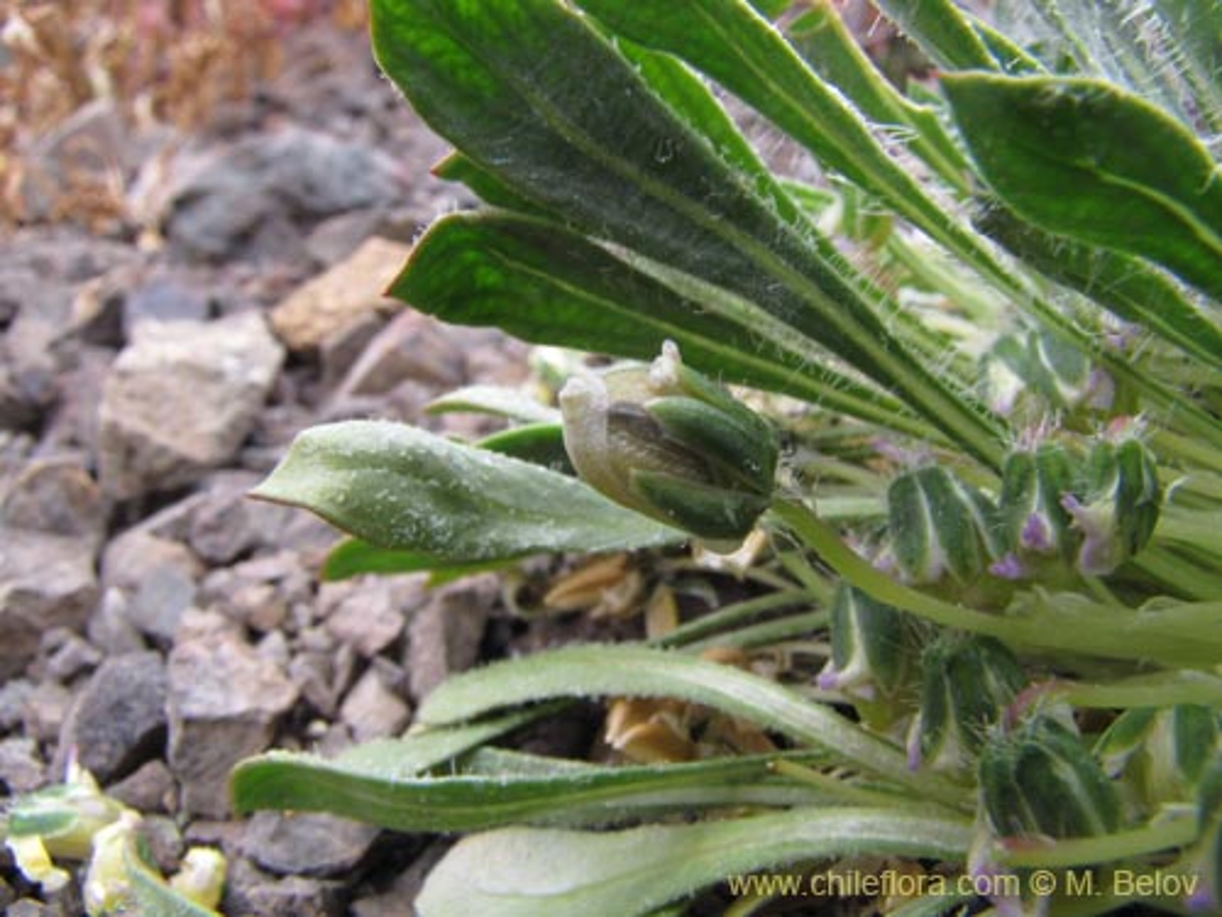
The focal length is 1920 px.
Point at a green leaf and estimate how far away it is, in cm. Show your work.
Location: (504, 788)
Endpoints: (235, 788), (817, 793)
Size in the image = √((817 − 235)² + (793 − 788)²) = 582 px
Physical size ≈ 4.3 cm
Distance = focal length × physical size ÷ size in the image = 1920 × 4.3 ÷ 582 = 14.2 cm
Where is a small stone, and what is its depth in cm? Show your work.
Location: (218, 707)
Endpoints: (208, 815), (226, 622)
Size in the image = √((226 − 208)² + (815 − 622)²) = 194 px
Physical size ≈ 1.6 cm
Distance = focal length × physical size ÷ size in the image = 1920 × 1.6 ÷ 194 = 15.8 cm
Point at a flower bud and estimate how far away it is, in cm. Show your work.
Location: (670, 446)
Endpoints: (563, 390), (771, 497)
Size in the image = √((771 − 563)² + (497 − 390)²) = 234 px
Physical size ≈ 1.5 cm
Distance = focal length × physical size ÷ size in the image = 1920 × 1.5 ÷ 234 = 12.3 cm
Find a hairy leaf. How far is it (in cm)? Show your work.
Location: (448, 495)
Endpoints: (282, 465), (683, 539)
Size in the image = √((683 − 282)² + (539 − 465)²) = 408 px
Physical size ≈ 3.0 cm
Distance = focal length × physical size ÷ size in the image = 1920 × 3.0 ÷ 408 = 14.1 cm
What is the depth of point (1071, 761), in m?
0.121
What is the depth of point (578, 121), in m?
0.128
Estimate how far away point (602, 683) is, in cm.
15.3
